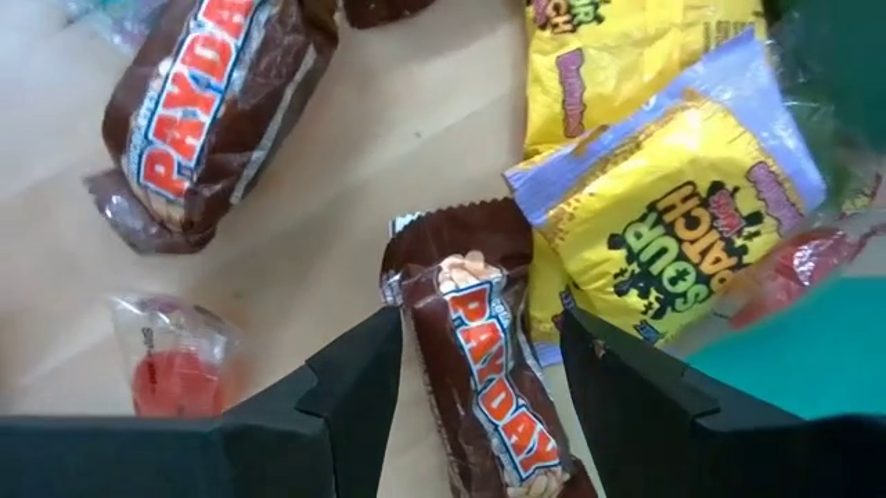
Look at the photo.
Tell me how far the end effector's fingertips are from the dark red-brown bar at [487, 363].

8 millimetres

